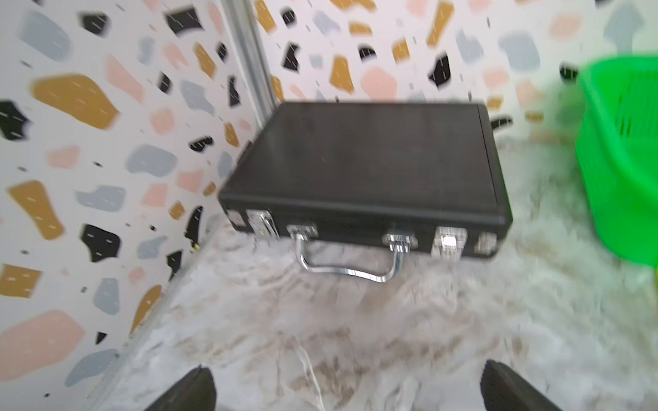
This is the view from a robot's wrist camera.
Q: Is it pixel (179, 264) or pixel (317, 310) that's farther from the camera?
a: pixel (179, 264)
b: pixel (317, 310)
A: a
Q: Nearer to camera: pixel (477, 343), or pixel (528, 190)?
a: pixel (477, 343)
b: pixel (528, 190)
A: a
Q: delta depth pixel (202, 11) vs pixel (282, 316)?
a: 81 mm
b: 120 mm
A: b
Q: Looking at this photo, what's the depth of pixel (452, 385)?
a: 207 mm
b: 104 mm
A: a
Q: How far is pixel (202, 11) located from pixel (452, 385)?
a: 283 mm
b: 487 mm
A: b
